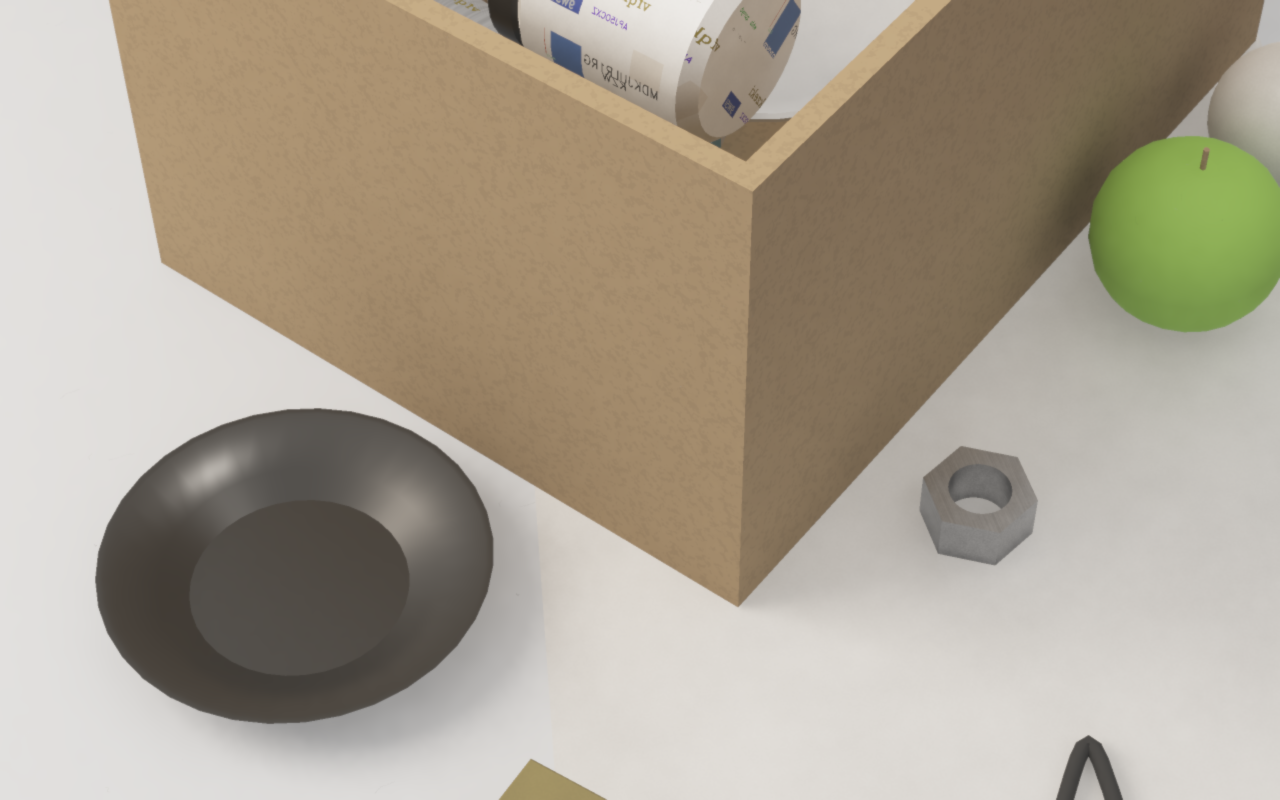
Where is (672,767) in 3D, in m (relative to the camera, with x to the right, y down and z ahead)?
(0.012, 0.132, 0.981)

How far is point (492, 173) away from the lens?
948mm

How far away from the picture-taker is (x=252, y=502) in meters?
1.056

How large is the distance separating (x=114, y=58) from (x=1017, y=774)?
536 millimetres

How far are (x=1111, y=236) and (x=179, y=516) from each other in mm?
382

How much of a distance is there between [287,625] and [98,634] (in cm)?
7.1

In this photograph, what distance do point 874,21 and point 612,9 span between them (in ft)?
0.526

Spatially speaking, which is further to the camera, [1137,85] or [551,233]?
[1137,85]

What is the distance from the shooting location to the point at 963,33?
94.4 centimetres

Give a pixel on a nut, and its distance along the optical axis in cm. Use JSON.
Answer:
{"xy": [983, 483], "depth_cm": 105.5}

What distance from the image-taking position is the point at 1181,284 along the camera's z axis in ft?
3.516

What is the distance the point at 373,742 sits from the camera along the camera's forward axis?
99.0 centimetres

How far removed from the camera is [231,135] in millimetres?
1045

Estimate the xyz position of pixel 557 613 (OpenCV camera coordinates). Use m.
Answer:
(-0.031, 0.080, 1.027)

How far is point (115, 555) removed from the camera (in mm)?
1023

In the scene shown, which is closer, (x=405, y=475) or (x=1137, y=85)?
(x=405, y=475)

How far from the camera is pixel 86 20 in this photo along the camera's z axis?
1250mm

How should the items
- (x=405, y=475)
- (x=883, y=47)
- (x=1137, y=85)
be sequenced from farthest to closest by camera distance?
(x=1137, y=85) → (x=405, y=475) → (x=883, y=47)
